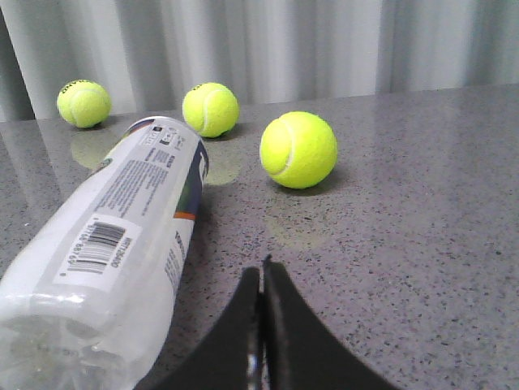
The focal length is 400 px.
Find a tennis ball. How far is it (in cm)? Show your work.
Position in the image: (298, 146)
Endpoints: (259, 149), (336, 149)
Apparent size = 336 - 259 = 77 px
Physical size ≈ 6.4 cm
Depth = focal length * physical size / apparent size = 400 * 6.4 / 77 = 33.2 cm
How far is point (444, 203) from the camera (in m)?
0.302
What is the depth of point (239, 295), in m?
0.095
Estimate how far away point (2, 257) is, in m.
0.284
